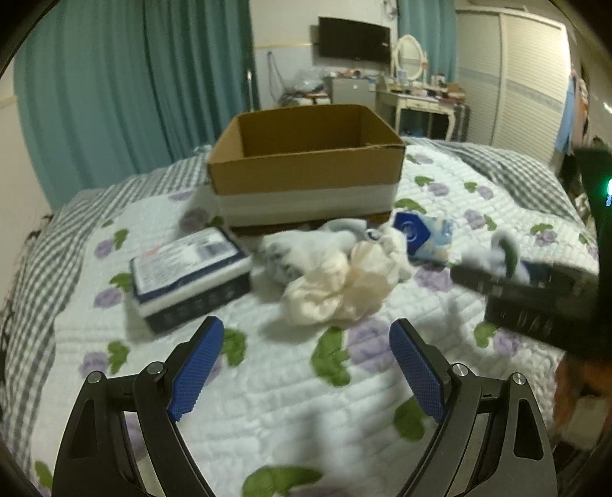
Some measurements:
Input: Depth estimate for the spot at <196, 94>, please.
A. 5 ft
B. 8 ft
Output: A.
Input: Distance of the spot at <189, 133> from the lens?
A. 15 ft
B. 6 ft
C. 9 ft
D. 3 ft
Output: B.
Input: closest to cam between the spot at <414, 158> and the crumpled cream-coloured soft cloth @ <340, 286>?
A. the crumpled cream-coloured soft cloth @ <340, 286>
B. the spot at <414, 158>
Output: A.
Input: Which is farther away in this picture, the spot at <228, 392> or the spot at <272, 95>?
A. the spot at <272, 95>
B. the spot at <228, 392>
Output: A.
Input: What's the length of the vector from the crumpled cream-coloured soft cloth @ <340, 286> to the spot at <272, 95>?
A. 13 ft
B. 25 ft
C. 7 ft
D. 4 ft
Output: C.
